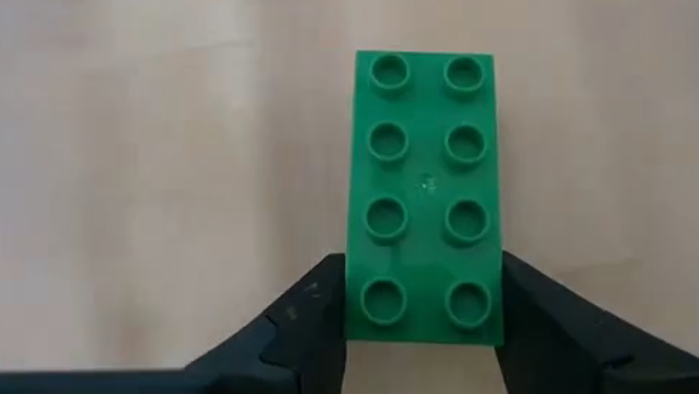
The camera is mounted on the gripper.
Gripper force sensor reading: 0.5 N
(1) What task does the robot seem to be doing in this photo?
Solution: Picking up or placing a toy brick
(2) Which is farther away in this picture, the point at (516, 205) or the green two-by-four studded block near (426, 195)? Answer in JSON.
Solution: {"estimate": "point at (516, 205)"}
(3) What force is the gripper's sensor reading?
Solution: The gripper's force sensor reads 0.5 N.
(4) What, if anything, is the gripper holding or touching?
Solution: A green studded block
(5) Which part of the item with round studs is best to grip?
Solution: Its flat, opposite sides
